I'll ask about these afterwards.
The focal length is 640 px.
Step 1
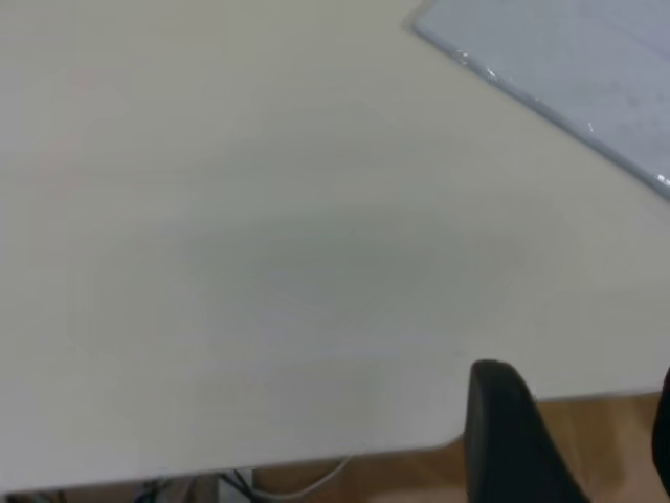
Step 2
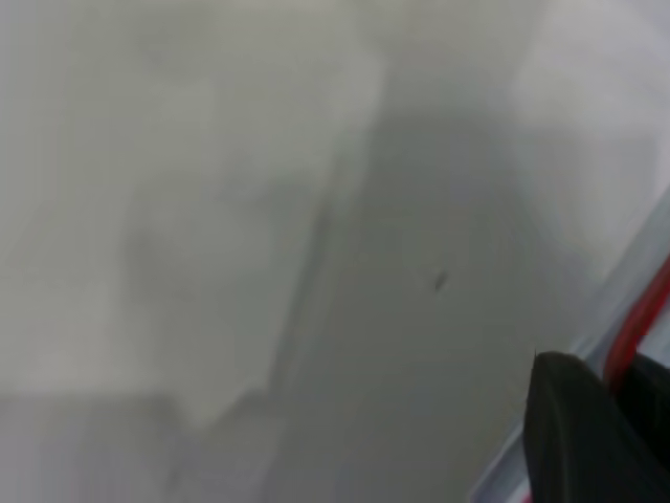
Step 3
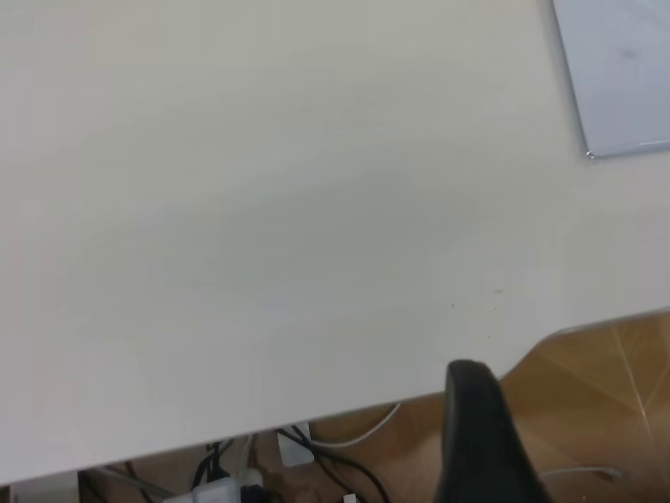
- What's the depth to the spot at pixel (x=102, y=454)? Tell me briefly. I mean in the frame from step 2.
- 0.214 m.
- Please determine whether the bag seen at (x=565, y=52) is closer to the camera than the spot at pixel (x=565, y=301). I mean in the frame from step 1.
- no
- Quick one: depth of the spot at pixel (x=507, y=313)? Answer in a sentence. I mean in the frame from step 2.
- That's 0.292 m.
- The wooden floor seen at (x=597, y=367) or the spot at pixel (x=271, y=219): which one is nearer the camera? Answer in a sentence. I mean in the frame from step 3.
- Pretty sure it's the spot at pixel (x=271, y=219).
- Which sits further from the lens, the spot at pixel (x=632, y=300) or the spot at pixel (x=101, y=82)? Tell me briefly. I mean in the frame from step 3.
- The spot at pixel (x=101, y=82), I'd say.
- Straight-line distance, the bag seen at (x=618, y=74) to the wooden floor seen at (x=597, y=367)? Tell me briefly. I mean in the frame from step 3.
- About 0.853 m.
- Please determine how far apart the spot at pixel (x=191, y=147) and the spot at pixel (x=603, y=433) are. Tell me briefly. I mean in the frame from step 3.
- Straight line: 0.998 m.
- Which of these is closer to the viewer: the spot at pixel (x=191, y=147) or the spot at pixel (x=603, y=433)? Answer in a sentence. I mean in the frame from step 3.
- The spot at pixel (x=191, y=147) is closest.
